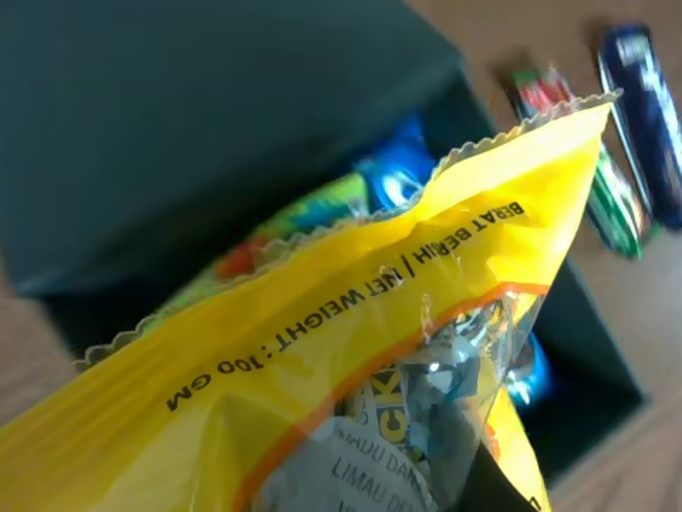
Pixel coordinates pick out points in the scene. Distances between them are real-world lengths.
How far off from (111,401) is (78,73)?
0.18 m

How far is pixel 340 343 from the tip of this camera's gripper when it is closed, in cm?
2.2

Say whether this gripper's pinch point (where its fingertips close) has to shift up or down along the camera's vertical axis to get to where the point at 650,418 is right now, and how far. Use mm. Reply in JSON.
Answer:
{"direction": "down", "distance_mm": 77}

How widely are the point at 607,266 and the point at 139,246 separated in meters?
0.29

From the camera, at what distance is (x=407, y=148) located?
0.24 m

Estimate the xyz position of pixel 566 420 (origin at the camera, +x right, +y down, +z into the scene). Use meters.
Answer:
(0.113, 0.082, 0.227)

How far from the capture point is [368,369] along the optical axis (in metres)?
0.08

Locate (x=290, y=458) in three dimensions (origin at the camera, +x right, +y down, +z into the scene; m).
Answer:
(-0.008, 0.032, 0.072)

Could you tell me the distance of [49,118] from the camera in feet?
0.63

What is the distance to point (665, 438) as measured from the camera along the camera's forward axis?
0.31m

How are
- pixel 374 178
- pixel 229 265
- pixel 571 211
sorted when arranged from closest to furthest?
pixel 571 211, pixel 229 265, pixel 374 178

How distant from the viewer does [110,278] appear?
0.625 ft

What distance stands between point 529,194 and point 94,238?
0.477 feet

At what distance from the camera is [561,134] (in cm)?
10.6

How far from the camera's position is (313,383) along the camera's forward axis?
0.08 meters

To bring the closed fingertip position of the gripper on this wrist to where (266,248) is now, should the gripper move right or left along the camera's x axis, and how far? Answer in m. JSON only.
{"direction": "left", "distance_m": 0.037}

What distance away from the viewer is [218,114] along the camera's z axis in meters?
0.19

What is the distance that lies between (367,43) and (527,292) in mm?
157

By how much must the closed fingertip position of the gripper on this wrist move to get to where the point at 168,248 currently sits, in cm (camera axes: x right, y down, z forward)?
(-7.4, -3.7, 10.2)

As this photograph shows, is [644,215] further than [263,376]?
Yes

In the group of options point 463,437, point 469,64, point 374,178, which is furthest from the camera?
point 469,64

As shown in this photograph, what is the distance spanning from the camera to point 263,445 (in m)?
0.07

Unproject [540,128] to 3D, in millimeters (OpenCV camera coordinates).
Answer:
(46, -29, 105)

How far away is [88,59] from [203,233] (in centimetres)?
9.5

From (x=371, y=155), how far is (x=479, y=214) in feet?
0.48

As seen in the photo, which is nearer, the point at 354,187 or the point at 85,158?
the point at 85,158

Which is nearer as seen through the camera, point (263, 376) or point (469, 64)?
point (263, 376)
